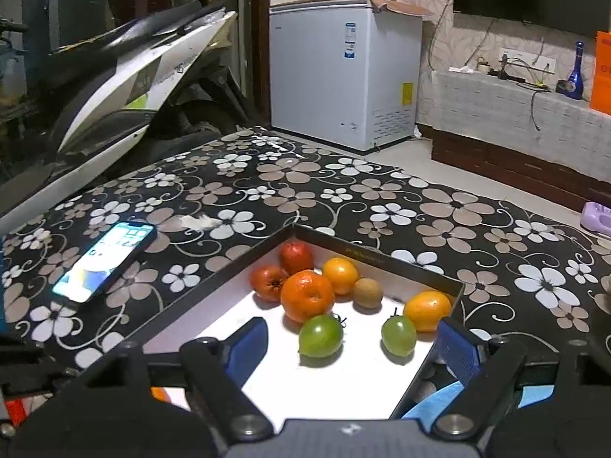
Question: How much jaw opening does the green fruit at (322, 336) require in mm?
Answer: 32mm

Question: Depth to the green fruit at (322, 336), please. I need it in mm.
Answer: 240mm

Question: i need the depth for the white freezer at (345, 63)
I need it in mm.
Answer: 1711mm

